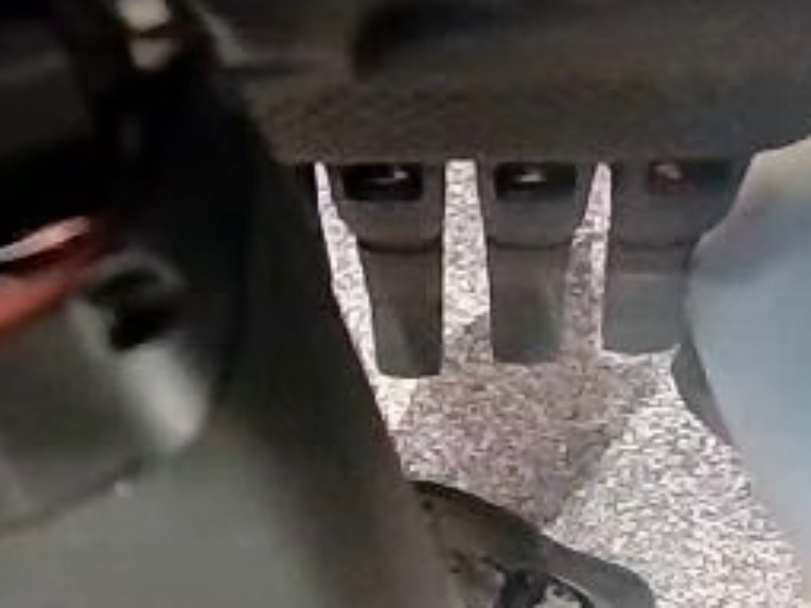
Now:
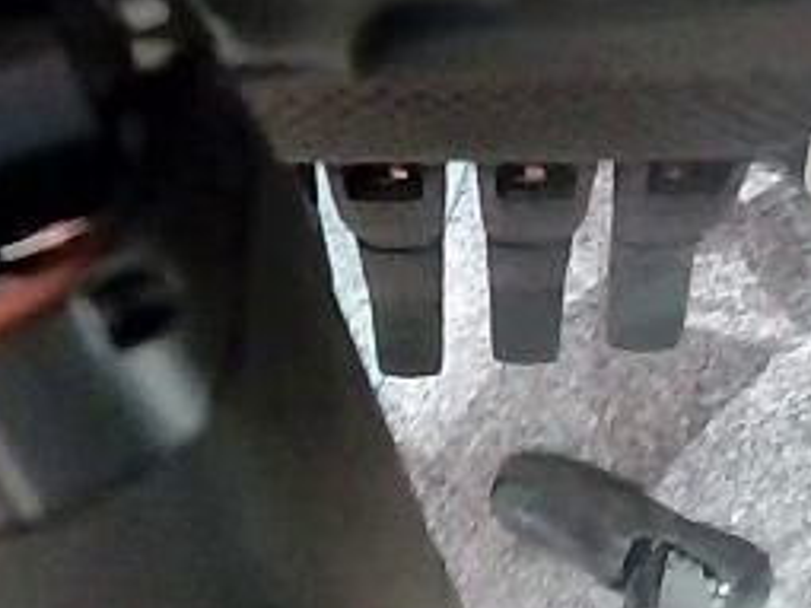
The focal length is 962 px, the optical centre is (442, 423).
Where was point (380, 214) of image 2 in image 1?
on the gripper
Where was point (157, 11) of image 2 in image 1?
on the gripper
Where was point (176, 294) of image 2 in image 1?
on the gripper
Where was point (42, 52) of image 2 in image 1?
on the gripper
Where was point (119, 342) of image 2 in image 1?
on the gripper
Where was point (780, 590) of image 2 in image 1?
out of view
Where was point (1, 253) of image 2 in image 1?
on the gripper
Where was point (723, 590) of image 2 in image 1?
out of view
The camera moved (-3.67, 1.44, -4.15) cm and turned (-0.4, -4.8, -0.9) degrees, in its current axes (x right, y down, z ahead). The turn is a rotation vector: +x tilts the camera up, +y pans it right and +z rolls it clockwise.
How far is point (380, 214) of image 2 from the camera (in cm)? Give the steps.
In image 1: it moves with the camera, so can't triangulate
Depth by eye ≈ 12.2 cm
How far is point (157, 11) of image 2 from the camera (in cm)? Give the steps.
In image 1: it moves with the camera, so can't triangulate
Depth by eye ≈ 5.9 cm
